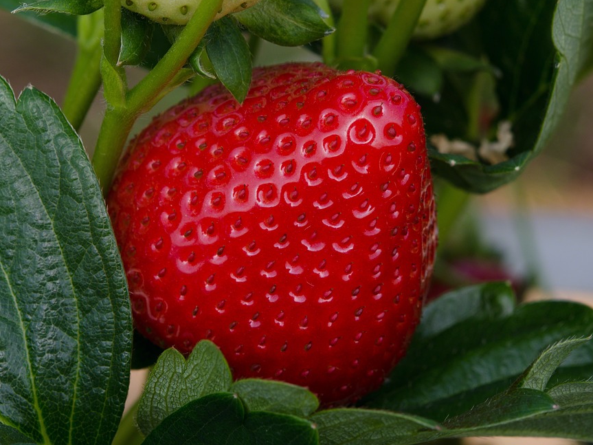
need width of the strawberry seen at x=282, y=227
(A) 0.009 m (B) 0.018 m (C) 0.036 m
Answer: C
How far is the green leaf seen at x=477, y=357 from me, looking through this camera?
(A) 0.324 m (B) 0.178 m (C) 0.097 m
Answer: B
Tell me the distance from the viewpoint to the green stem seen at x=196, y=23.
(A) 0.212 m (B) 0.090 m (C) 0.138 m
Answer: C
